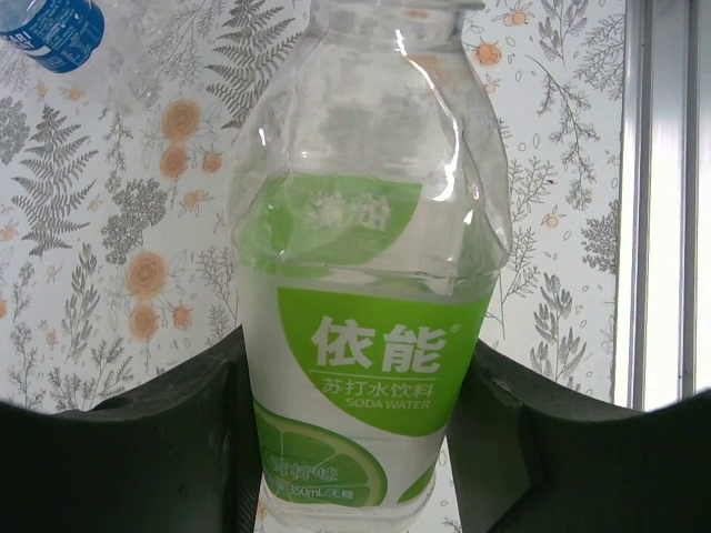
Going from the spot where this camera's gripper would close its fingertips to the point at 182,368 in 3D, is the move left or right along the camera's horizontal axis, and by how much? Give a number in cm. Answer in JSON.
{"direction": "left", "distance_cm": 3.9}

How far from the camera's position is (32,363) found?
0.40 metres

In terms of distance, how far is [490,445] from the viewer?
0.270 feet

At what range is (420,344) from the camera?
89 millimetres

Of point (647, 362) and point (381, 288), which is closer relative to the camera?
point (381, 288)

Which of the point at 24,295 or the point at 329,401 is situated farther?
the point at 24,295

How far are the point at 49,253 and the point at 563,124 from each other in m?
0.47

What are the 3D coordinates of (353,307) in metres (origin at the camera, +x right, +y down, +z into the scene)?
(0.000, 0.008, 0.085)

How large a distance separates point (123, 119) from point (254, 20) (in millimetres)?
158

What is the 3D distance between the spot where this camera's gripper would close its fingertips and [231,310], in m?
0.24

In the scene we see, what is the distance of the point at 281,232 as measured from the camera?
8.5 cm

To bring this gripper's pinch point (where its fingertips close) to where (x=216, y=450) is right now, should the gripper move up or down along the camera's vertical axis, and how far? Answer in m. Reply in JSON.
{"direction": "down", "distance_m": 0.018}

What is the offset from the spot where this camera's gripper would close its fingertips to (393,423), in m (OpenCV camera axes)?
(0.008, 0.017, -0.050)

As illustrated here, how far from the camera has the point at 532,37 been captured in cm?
34.3

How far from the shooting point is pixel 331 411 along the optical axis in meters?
0.10

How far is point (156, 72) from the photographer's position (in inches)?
16.47

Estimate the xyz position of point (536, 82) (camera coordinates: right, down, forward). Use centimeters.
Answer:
(14.4, -14.4, 33.7)

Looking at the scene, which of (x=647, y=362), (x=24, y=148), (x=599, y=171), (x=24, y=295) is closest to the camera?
(x=647, y=362)

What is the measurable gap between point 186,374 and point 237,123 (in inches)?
13.44

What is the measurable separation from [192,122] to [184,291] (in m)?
0.16

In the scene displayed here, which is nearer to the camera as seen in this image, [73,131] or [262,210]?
[262,210]

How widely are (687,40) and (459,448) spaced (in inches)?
14.61

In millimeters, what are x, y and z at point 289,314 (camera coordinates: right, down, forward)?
(-12, 9, 87)

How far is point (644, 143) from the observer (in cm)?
31.4

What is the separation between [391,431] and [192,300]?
30.9 centimetres

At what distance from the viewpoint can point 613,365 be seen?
297mm

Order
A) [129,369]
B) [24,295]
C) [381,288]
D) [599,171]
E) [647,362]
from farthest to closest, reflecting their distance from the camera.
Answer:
[24,295], [129,369], [599,171], [647,362], [381,288]
